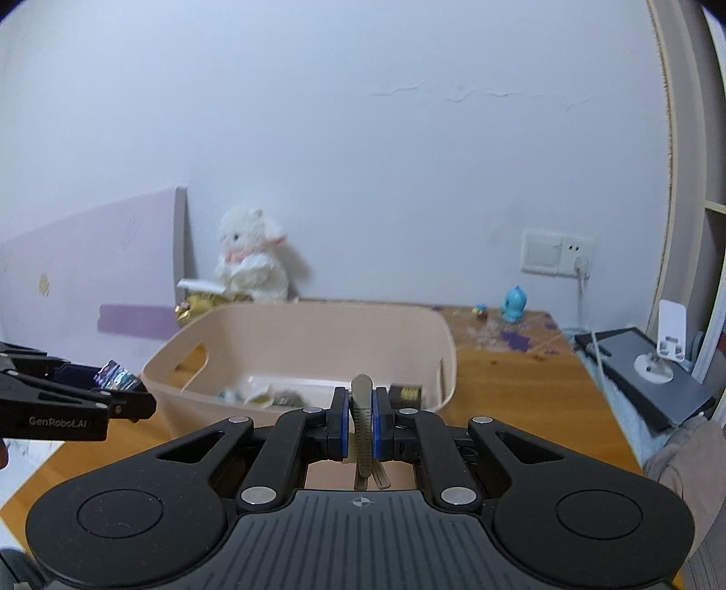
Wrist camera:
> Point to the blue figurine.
[515, 304]
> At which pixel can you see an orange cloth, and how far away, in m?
not in view
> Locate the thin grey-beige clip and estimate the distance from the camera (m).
[363, 408], 0.120 m
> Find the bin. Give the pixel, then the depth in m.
[313, 327], 0.426 m
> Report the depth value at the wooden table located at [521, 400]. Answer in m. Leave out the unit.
0.411
